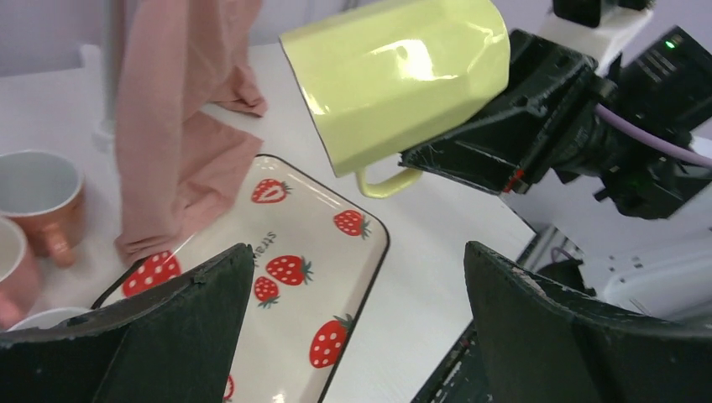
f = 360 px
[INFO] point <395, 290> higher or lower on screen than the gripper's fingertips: lower
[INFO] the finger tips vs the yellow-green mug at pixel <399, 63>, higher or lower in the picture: lower
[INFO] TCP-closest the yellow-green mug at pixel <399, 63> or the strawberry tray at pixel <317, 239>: the yellow-green mug
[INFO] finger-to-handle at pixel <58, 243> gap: 34cm
